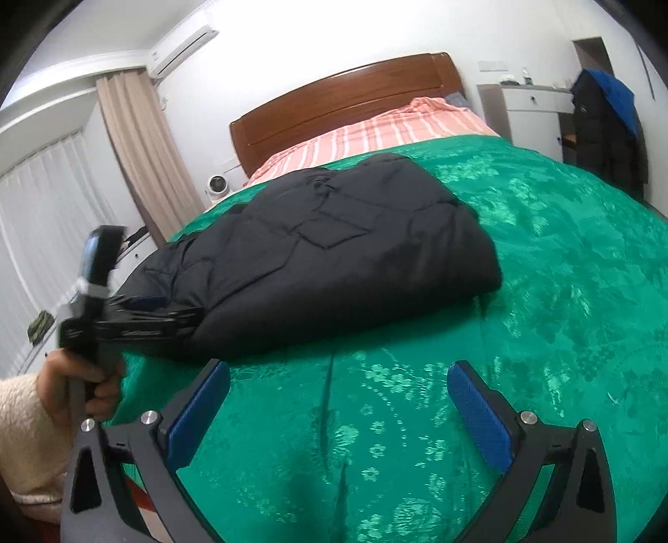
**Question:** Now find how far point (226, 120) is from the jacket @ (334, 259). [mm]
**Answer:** About 2321 mm

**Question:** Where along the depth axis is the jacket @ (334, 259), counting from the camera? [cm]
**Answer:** About 17.2 cm

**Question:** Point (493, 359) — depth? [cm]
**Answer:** About 12.8 cm

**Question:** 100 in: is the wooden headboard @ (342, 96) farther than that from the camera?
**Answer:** Nope

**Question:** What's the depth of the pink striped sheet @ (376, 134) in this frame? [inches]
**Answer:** About 51.1 in

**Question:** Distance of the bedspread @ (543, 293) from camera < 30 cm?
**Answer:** Yep

